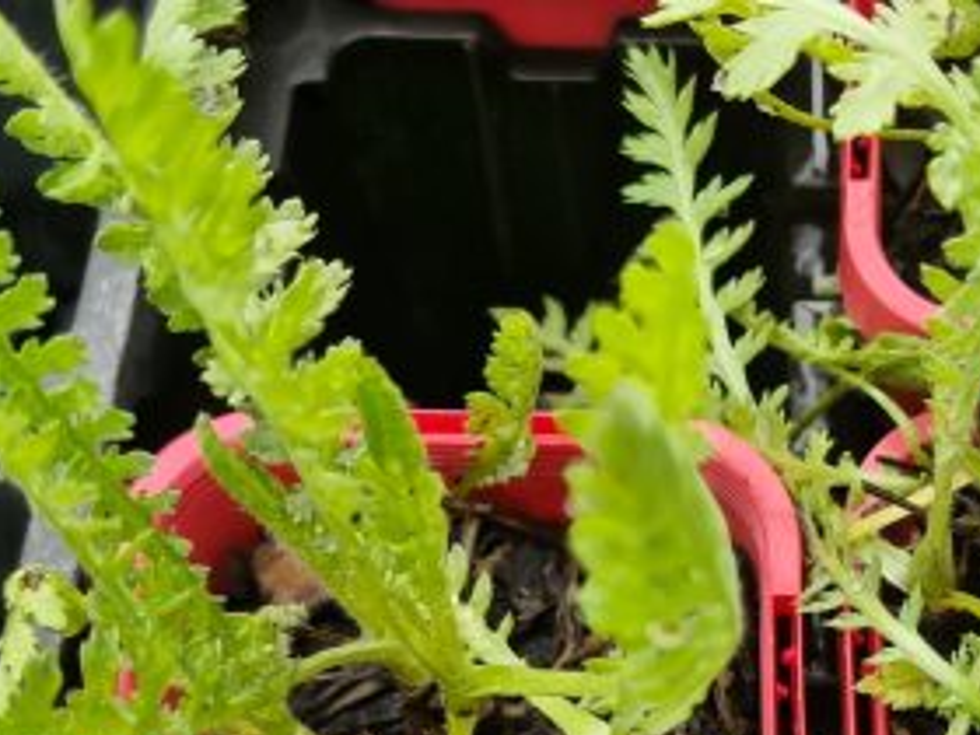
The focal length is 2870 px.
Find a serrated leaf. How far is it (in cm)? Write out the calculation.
Location: (652, 558)
Edges: (624, 383), (680, 719)
Apparent span = √((680 - 624)² + (719 - 383)²) = 341 px
Real span ≈ 3.4 cm
Depth = focal length · real span / apparent span = 2870 · 3.4 / 341 = 28.6 cm
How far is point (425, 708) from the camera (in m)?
0.410
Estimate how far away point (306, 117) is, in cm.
49.1
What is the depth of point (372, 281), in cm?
51.7
